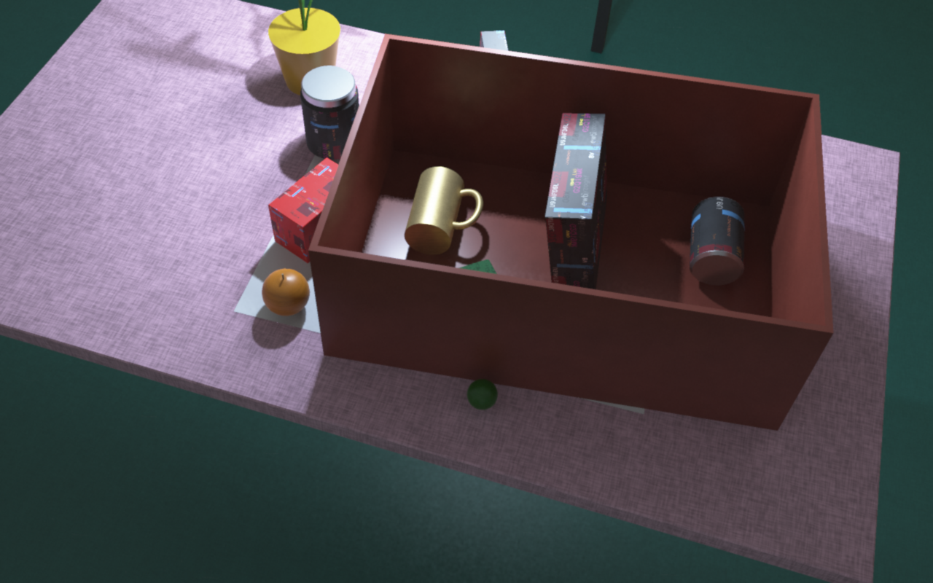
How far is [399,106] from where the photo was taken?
1.488m

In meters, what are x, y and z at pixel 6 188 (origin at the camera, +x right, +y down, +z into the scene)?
(-0.688, -0.154, 1.492)

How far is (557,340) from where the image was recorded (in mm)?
1212

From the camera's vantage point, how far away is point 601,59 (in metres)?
3.086

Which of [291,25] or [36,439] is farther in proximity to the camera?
[36,439]

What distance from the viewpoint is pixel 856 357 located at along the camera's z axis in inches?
53.48

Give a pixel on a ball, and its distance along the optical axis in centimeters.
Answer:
(482, 394), 126.0 centimeters

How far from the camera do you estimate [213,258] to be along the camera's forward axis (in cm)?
142.5

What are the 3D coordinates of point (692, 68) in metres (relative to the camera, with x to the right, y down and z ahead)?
(0.697, -0.688, 3.075)

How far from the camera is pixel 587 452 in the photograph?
1256 mm

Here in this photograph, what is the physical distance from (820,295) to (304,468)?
136.2 cm

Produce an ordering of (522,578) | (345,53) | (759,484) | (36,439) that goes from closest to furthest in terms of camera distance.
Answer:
(759,484), (345,53), (522,578), (36,439)

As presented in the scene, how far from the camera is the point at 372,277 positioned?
117.6 centimetres

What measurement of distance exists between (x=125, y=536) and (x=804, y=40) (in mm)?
2468

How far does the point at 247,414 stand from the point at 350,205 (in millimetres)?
1110

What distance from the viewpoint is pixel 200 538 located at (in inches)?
82.88

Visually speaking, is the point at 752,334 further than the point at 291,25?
No

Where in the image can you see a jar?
(328, 109)

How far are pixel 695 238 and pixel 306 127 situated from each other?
0.602 m
